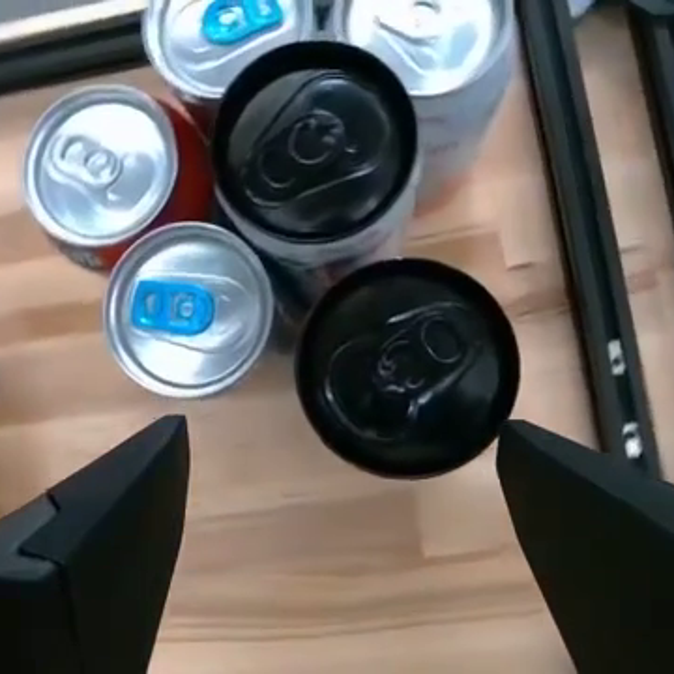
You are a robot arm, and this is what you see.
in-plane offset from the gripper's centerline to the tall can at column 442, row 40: Right by 3.4 centimeters, then up by 7.7 centimeters.
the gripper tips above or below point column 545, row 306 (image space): Below.
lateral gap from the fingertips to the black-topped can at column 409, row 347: Right by 1.6 centimeters.
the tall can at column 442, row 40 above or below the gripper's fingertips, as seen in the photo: Above.
